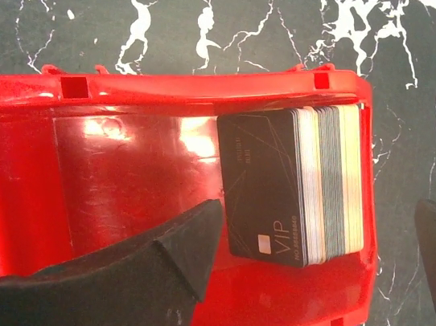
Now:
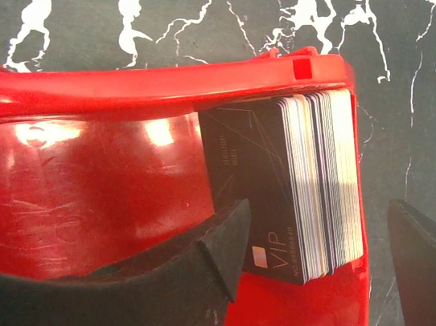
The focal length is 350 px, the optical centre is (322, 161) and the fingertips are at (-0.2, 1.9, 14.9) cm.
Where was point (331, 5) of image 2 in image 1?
[366, 21]
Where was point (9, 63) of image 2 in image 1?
[119, 64]
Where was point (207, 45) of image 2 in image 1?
[262, 52]
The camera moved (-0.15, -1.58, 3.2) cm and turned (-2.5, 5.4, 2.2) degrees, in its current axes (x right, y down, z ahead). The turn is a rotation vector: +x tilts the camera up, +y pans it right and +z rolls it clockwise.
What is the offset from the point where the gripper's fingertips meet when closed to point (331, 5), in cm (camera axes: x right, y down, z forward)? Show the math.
Match in image 1: (366, 21)
Lens distortion: small
Corrected for the turn = (366, 21) rotated by (2.5, -5.4, -2.2) degrees = (328, 3)
Disparity in x = 328 − 331 = -3 px, too small to triangulate
Depth by eye ≈ 20.9 cm
Right of the camera = (x − centre x) × depth / focal length = (331 − 322) × 20.9 / 350 = 0.5 cm
Down from the camera = (y − centre y) × depth / focal length = (5 − 161) × 20.9 / 350 = -9.3 cm
Offset = (right, down, depth) − fingertips = (0.5, -9.3, 20.9) − (-0.2, 1.9, 14.9) = (0.7, -11.2, 6.0) cm
Between the fingers? no
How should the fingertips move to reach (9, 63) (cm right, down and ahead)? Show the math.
Match in image 1: (119, 64)
Lens distortion: small
Corrected for the turn = (119, 64) rotated by (2.5, -5.4, -2.2) degrees = (65, 50)
Disparity in x = 65 − 9 = 56 px
Pixels from centre = 65 − 322 = -257 px
Depth = (focal length × move right − pixels from centre × move ahead) / disparity = (350 × (-0.15) − (-257) × 3.2) / 56 = (-52.5 − (-822.4)) / 56 = 769.9 / 56 = 13.7 cm
Right of the camera ≈ -12.4 cm
Down from the camera ≈ -3.9 cm
Offset = (right, down, depth) − fingertips = (-12.4, -3.9, 13.7) − (-0.2, 1.9, 14.9) = (-12.2, -5.8, -1.2) cm
Between the fingers? no
